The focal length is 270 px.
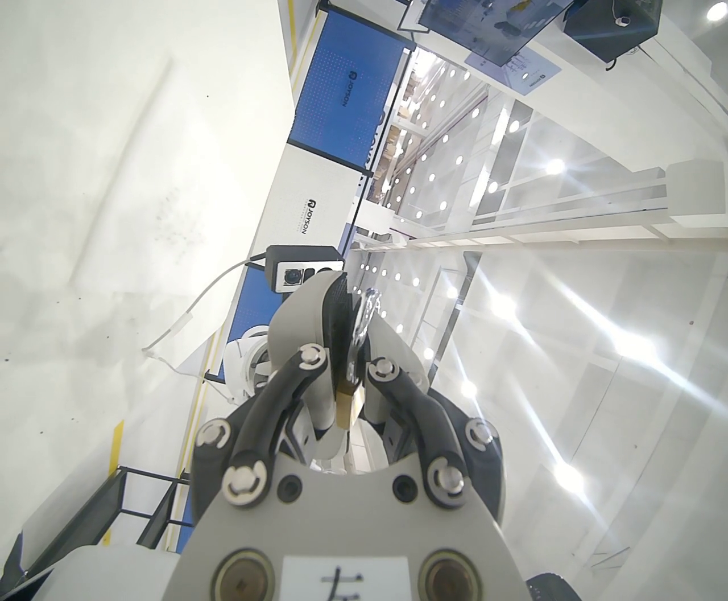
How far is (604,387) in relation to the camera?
3.83 meters

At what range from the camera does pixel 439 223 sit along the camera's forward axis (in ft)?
21.80

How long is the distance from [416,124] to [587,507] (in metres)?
8.05

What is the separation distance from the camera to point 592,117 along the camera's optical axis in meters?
2.89

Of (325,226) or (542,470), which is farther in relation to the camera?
(542,470)

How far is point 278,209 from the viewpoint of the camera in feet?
10.10

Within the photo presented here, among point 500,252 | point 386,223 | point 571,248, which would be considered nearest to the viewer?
point 571,248

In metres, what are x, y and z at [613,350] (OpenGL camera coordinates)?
(3.802, -0.728, -3.766)

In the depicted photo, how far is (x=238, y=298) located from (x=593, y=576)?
21.786 feet

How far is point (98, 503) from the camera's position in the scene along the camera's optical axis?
58.33 inches

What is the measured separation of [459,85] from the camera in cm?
501.1

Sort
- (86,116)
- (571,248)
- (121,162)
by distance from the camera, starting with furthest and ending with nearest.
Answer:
(571,248) → (121,162) → (86,116)

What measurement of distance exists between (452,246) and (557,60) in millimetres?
3927

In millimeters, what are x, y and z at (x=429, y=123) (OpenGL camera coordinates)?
(1769, 4146, -6260)

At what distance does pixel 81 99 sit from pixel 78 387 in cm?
24.4

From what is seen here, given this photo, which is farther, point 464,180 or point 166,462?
point 464,180

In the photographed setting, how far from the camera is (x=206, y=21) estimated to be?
22.1 centimetres

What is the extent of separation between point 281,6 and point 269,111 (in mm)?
2349

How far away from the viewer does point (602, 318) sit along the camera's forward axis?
3.91 m

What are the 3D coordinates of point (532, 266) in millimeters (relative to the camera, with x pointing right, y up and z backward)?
(3188, 603, -4766)

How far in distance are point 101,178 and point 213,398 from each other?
4.52 meters

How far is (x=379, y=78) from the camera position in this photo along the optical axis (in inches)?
114.44

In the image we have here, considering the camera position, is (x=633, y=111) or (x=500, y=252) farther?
(x=500, y=252)
